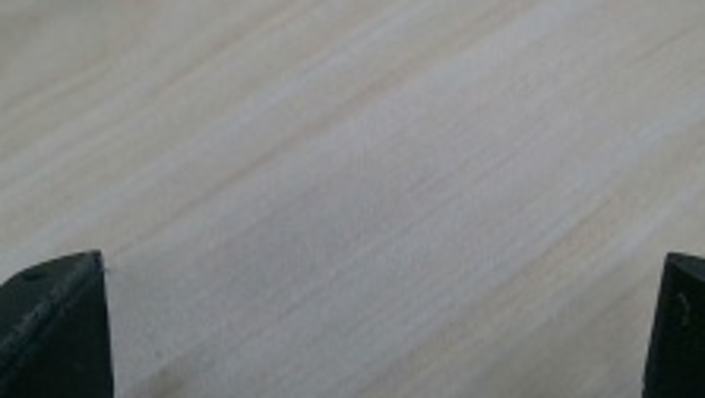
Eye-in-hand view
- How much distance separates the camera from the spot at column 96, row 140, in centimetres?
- About 13.3 centimetres.
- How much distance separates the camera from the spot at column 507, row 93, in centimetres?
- About 14.3 centimetres.
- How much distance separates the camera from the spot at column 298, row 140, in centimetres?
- About 13.5 centimetres.
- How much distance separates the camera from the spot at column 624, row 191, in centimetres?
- About 13.2 centimetres.
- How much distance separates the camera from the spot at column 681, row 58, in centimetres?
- About 14.9 centimetres.
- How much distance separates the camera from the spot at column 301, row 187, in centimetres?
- About 12.9 centimetres.
